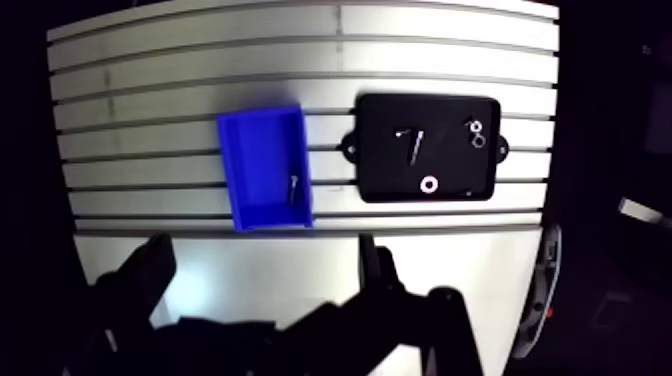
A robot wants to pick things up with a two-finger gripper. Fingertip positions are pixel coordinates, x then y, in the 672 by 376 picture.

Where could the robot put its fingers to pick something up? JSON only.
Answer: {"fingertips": [[218, 168], [250, 163]]}

